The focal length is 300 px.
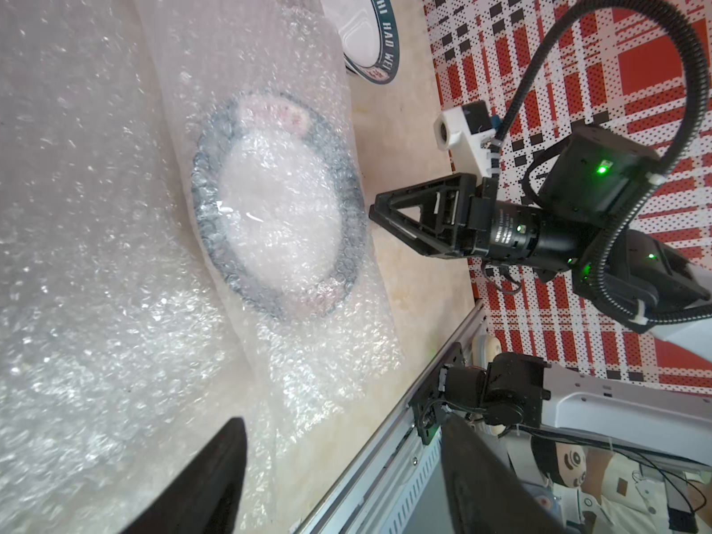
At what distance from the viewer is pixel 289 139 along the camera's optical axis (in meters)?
0.25

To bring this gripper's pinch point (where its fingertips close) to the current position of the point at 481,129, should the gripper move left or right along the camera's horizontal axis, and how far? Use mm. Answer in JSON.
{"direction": "right", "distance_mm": 120}

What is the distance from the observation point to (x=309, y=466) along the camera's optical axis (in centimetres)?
27.9

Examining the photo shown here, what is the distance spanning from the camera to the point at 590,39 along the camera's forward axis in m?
0.56

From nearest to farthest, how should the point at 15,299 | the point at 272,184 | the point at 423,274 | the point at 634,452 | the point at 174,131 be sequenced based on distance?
the point at 15,299 < the point at 174,131 < the point at 272,184 < the point at 634,452 < the point at 423,274

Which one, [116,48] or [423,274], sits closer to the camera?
[116,48]

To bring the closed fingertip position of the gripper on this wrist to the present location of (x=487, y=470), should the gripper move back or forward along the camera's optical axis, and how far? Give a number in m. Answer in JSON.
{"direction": "back", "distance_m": 0.023}

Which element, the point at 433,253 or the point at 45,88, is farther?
the point at 433,253

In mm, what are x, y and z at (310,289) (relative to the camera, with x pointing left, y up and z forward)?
(40, -18, 260)

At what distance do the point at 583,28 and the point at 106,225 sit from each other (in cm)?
78.4

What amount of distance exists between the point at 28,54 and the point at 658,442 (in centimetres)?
61.0

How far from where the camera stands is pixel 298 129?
0.840 ft

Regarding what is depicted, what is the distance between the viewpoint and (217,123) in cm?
22.0

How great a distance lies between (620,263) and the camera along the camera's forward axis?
262 mm

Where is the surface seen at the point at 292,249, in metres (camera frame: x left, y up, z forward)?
(0.054, 0.014, 0.250)

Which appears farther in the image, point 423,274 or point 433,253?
point 423,274

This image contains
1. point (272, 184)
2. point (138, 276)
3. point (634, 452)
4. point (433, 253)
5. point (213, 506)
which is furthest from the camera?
point (634, 452)

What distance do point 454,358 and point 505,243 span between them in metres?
0.34

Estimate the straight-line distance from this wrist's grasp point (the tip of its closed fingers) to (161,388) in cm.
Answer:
15.3

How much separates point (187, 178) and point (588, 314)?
0.75 meters

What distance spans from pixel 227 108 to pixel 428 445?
1.566ft

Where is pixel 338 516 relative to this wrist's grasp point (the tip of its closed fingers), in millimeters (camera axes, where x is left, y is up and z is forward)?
(14, -185, 206)

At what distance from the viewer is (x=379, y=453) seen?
365 millimetres

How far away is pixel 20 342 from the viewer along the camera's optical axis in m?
0.14

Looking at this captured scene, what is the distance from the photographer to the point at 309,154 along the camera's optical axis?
0.26 m

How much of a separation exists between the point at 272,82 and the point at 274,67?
13 mm

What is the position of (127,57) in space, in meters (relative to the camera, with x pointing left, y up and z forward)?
(0.152, 0.130, 0.190)
